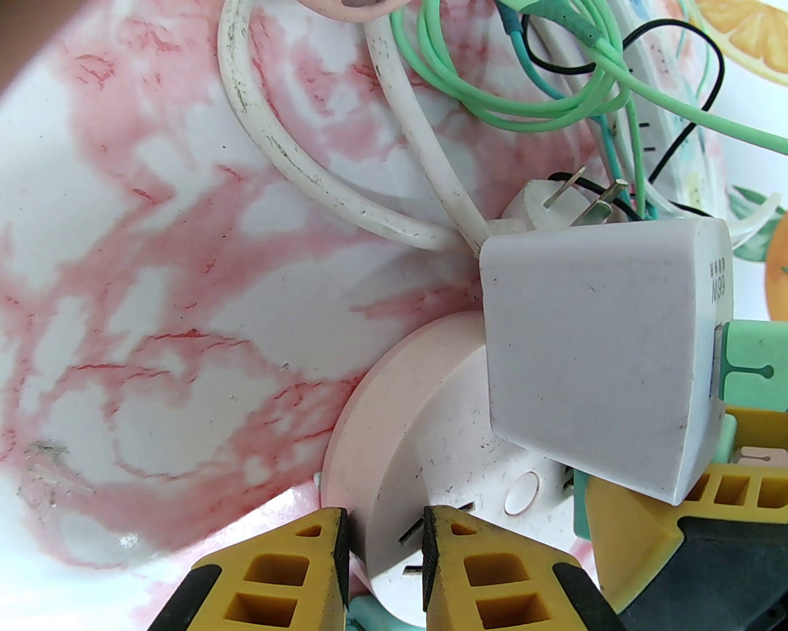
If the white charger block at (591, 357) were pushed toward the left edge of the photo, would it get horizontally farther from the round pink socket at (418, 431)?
no

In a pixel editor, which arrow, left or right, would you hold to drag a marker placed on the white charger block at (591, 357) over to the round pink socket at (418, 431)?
left

